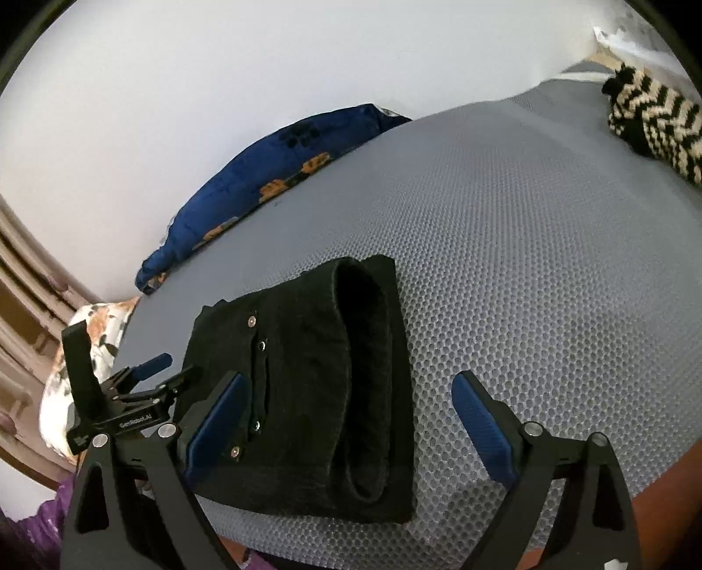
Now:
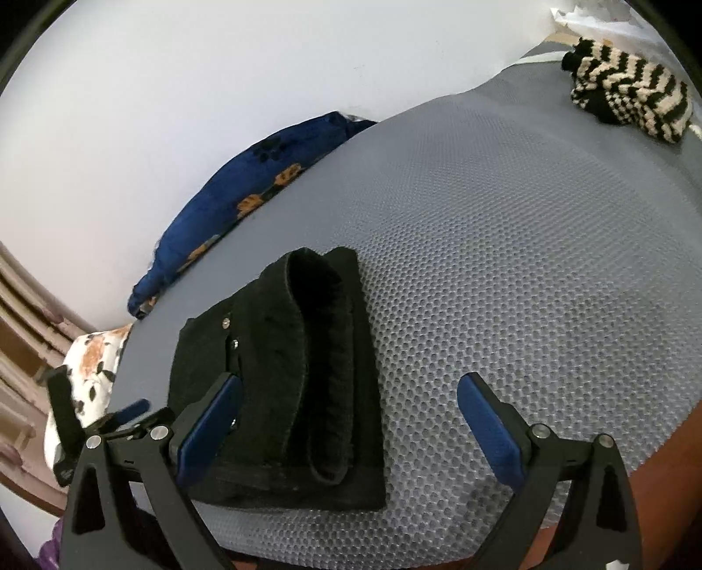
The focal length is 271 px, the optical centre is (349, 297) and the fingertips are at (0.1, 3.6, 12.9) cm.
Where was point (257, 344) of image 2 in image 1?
[288, 348]
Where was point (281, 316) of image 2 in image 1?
[323, 328]
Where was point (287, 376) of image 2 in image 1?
[326, 391]
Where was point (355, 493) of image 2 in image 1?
[386, 508]
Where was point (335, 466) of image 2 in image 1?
[372, 484]
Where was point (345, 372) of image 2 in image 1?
[384, 389]
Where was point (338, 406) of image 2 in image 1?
[377, 423]
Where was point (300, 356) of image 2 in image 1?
[344, 374]
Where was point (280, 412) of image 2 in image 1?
[317, 426]
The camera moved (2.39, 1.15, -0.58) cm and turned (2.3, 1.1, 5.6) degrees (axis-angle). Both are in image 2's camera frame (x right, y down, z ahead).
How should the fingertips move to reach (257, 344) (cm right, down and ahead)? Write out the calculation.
Match in image 1: (288, 348)
Lens distortion: too large to triangulate
Estimated depth ≈ 18.0 cm
Right of the camera ≈ -6.4 cm
Down from the camera ≈ 3.3 cm
From the fingertips = (right, down, depth) − fingertips = (-6.4, 3.3, 18.0) − (0.1, 3.6, 12.9) = (-6.5, -0.3, 5.1) cm
Is that point where the fingertips would close? no
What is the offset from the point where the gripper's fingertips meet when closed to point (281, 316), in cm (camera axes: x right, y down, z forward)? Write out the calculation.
Match in image 1: (323, 328)
Lens distortion: small
Corrected for the turn = (323, 328) rotated by (-2.3, -1.1, -5.6) degrees = (321, 342)
Parallax in x = 321 − 281 = 40 px
Pixels from centre = 321 − 349 = -28 px
Depth = (focal length × move right − pixels from centre × move ahead) / parallax = (271 × 2.39 − (-28) × (-0.58)) / 40 = (647.69 − 16.24) / 40 = 631.45 / 40 = 15.8 cm
Right of the camera ≈ -4.1 cm
Down from the camera ≈ 1.2 cm
From the fingertips = (right, down, depth) − fingertips = (-4.1, 1.2, 15.8) − (0.1, 3.6, 12.9) = (-4.2, -2.4, 2.9) cm
Is that point where the fingertips would close? no
